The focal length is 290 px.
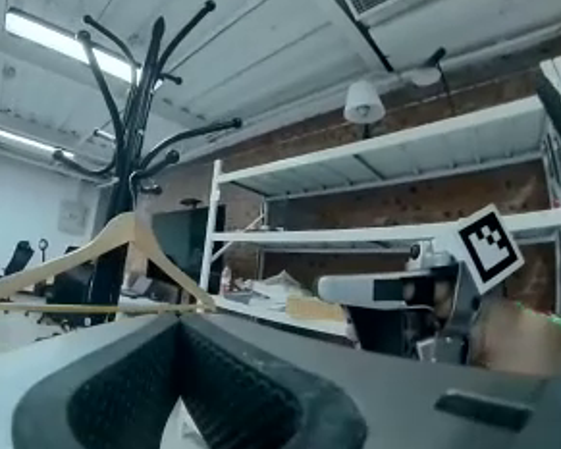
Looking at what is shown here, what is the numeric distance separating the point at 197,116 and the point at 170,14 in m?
1.509

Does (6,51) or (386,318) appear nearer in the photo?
(386,318)

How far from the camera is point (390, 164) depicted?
1737mm

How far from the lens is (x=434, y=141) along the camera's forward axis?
4.575ft

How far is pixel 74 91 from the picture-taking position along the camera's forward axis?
2.410 m

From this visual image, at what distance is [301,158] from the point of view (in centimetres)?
171.1

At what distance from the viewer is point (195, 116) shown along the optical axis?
3.072m

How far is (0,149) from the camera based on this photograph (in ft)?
10.696

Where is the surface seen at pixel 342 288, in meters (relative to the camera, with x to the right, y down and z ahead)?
(0.056, 0.057, 0.277)

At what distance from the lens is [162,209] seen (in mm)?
3615

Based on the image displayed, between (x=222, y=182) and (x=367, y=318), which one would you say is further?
(x=222, y=182)

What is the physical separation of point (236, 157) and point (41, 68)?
83.12 inches

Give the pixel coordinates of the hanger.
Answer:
(110,259)

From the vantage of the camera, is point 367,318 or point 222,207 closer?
point 367,318

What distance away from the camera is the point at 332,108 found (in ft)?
7.971

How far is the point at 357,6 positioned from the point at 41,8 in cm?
221.2

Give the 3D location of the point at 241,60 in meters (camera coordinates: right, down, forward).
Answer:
(-0.251, -1.359, 2.205)

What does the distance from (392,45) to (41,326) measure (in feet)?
15.383
